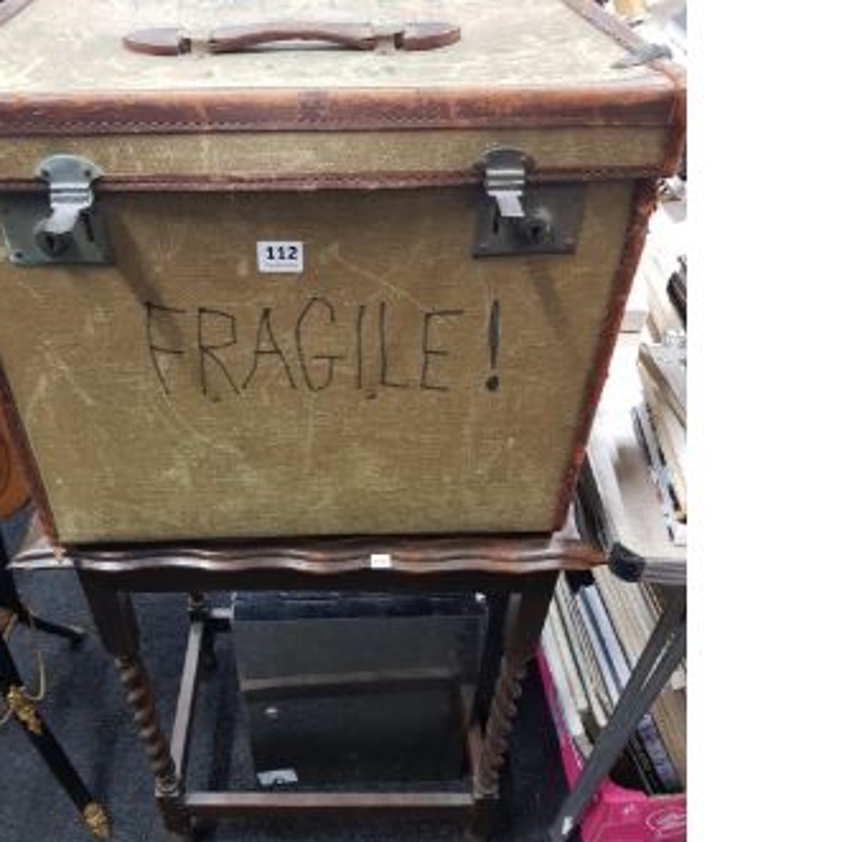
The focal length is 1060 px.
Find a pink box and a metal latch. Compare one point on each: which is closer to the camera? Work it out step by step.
Pink box: at (616, 802), depth ≈ 123.8 cm
Metal latch: at (54, 217), depth ≈ 64.2 cm
Compare the depths: 64.2 < 123.8
Closer: metal latch
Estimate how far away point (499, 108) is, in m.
0.63
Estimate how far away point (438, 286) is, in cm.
70.1
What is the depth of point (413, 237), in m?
0.68
